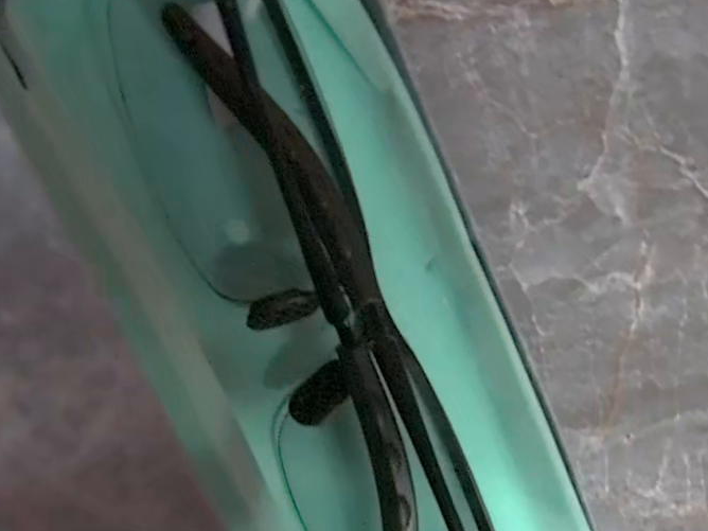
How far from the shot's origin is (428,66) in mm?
158

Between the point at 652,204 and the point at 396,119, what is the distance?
0.218ft

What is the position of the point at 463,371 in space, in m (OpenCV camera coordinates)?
(0.023, 0.022, 0.151)

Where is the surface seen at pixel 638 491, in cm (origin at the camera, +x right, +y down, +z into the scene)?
(6.8, 5.2, 17.1)

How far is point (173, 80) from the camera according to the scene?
0.438 ft

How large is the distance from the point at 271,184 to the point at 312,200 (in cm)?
1.0

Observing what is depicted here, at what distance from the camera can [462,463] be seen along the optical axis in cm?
14.4

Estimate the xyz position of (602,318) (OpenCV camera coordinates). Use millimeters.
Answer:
(57, 13, 169)

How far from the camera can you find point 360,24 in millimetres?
143

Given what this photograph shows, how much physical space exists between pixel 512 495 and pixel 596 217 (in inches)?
2.43

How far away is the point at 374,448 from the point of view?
13.2 cm

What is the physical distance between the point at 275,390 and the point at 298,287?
0.02 metres

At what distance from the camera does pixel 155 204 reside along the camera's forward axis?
13.3 cm

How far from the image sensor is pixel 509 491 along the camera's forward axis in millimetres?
151

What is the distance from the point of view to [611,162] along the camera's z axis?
0.17 m

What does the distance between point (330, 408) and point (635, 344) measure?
0.08m

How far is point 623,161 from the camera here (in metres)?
0.17
